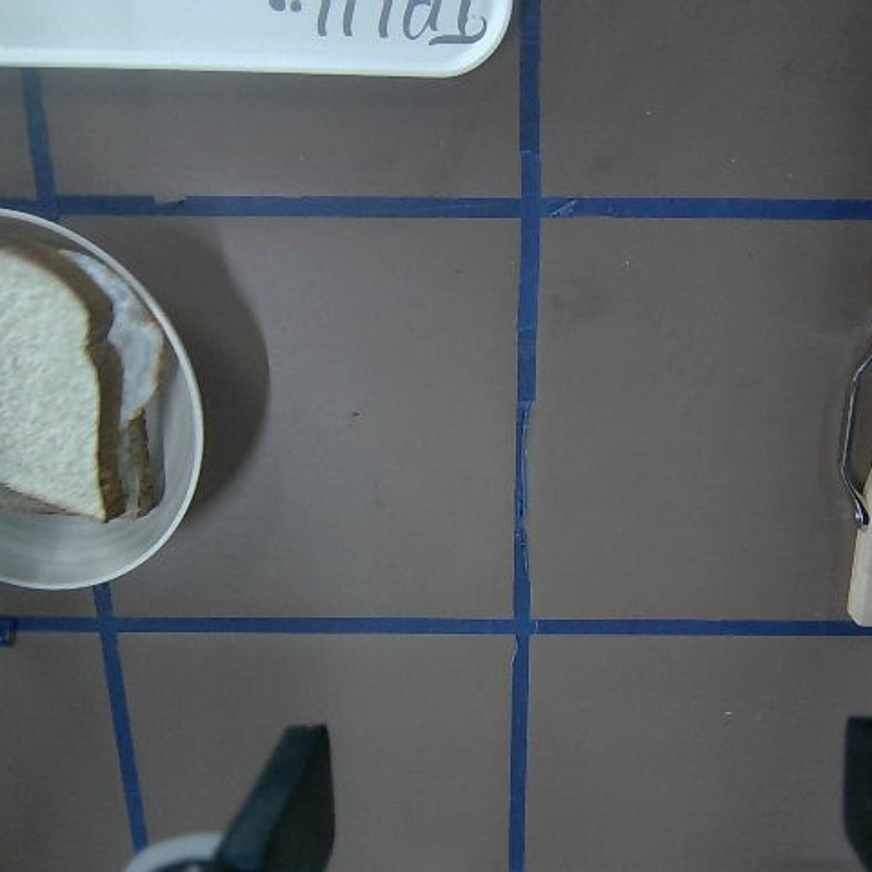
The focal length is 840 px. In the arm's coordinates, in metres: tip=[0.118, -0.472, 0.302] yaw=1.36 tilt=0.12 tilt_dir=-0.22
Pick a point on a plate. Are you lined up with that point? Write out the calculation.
Plate: at (182, 473)
Spot straight below the gripper: (542, 411)
Offset right in the picture: about -0.195 m
Offset up in the picture: about -0.026 m
Picture right, in the arm's axes = (cos(yaw), sin(yaw)) = (cos(1.36), sin(1.36)) = (0.209, 0.978)
Picture up, in the arm's axes = (-sin(yaw), cos(yaw)) = (-0.978, 0.209)
Move = offset right * picture right + offset up * picture up = -0.195 * (0.209, 0.978) + (-0.026) * (-0.978, 0.209) = (-0.015, -0.196) m
Goal = tip + move = (0.118, -0.472) + (-0.015, -0.196) = (0.103, -0.668) m
Distance to move = sqrt((-0.015)^2 + (-0.196)^2) = 0.197 m
Lined up (within 0.02 m)? 0.197 >= 0.02, so no
